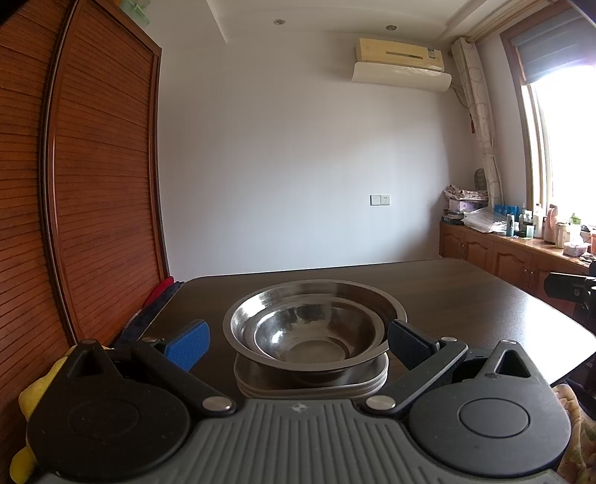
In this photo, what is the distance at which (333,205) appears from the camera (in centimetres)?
210.6

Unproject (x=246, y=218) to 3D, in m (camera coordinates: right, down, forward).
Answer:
(-0.423, -0.308, 2.127)

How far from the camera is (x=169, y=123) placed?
1.929 m

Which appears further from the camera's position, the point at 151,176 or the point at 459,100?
the point at 459,100

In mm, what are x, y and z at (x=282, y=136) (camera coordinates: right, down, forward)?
(-143, -928, 1980)

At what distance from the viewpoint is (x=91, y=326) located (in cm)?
66.9

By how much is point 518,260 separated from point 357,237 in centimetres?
124.6

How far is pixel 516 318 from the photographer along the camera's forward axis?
0.311 meters

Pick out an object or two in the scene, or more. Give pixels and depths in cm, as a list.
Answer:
- nested steel bowls [308,328]: 25.5 cm
- table [465,297]: 40.0 cm

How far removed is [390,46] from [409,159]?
978 millimetres

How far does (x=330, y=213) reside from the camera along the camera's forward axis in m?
2.120

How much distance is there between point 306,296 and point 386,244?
2.033 metres

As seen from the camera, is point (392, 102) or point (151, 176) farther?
point (392, 102)

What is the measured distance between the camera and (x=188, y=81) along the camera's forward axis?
1844mm

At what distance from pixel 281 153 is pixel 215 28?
122.4 cm

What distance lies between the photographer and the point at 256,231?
84.68 inches

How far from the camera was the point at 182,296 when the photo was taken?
19.22 inches
